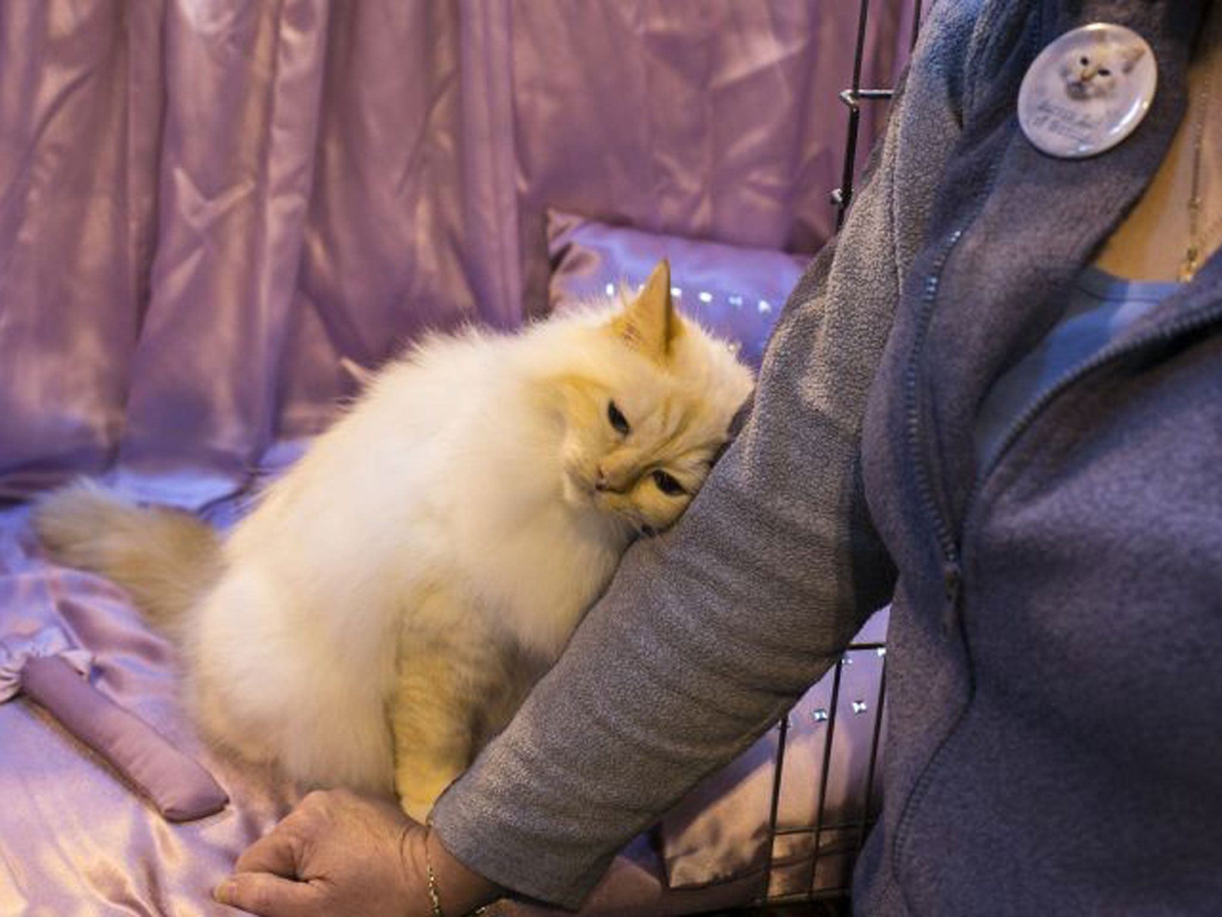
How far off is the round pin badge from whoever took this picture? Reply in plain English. From the lens, the round pin badge is about 72.0 centimeters away.
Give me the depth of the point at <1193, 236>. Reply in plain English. By my estimate, the point at <1193, 236> is 72.1 centimeters from the camera.
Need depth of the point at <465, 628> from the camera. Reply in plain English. From the lens, the point at <465, 628> is about 98.9 centimeters away.
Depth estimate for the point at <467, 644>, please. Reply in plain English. The camera sees the point at <467, 644> at a depth of 99.3 centimeters.
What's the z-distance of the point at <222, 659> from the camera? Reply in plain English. The picture puts the point at <222, 659> at a depth of 105.9 centimeters.
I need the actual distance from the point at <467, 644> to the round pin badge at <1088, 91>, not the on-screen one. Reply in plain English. Taking depth into account, the point at <467, 644> and the round pin badge at <1088, 91> are 43.4 centimeters apart.
